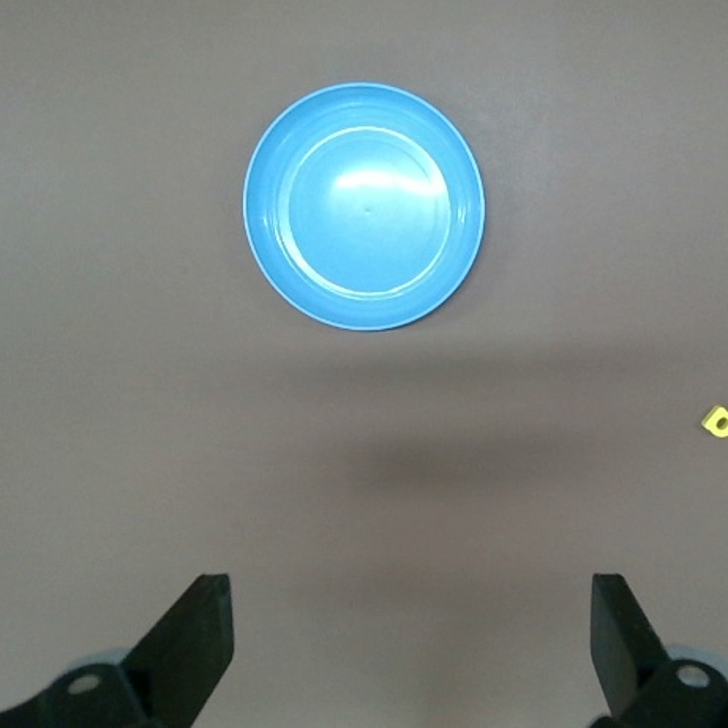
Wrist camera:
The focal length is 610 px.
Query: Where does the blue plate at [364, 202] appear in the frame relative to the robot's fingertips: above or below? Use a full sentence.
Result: The blue plate at [364, 202] appears above the robot's fingertips in the frame.
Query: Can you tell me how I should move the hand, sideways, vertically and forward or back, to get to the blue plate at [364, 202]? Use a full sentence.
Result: The fingertips will meet the blue plate after a gripper-frame move of 6.4 centimeters left, 16.0 centimeters up and 36.8 centimeters forward.
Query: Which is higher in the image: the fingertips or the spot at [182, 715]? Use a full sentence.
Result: In the image, the fingertips appear higher than the spot at [182, 715].
